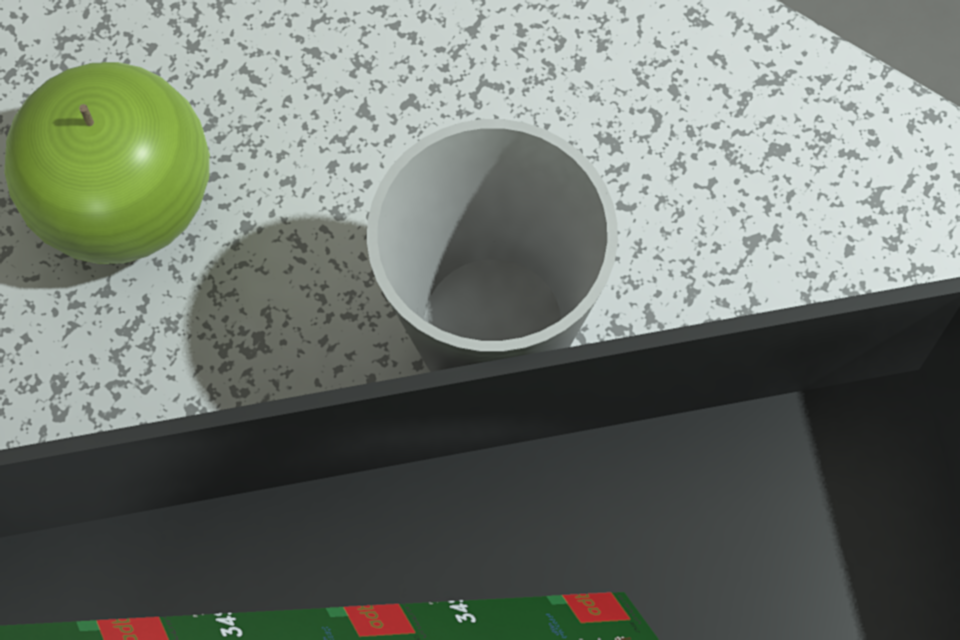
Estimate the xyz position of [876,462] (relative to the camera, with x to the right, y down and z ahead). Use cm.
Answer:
(12.5, 4.5, 62.0)

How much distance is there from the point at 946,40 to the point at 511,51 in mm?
917

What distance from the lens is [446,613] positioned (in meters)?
0.534

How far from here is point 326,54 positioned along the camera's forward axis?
67.4 centimetres

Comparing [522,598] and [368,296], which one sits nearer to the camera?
[522,598]

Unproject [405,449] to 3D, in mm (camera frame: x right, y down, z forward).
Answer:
(-23, 40, 607)

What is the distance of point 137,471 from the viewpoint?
0.576 m

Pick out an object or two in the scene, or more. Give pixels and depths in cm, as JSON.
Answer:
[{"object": "cup", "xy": [491, 241], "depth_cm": 63.3}]

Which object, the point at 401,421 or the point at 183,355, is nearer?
the point at 401,421

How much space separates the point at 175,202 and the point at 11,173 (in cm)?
5.2

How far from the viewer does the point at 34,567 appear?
0.611 metres

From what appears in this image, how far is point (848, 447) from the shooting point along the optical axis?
622 mm

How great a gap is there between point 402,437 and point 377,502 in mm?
33

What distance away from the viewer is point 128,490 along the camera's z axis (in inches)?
23.32

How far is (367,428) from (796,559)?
0.141m

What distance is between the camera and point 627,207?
65.4 cm

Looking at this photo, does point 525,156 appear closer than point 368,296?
Yes

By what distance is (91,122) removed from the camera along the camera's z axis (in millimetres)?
598
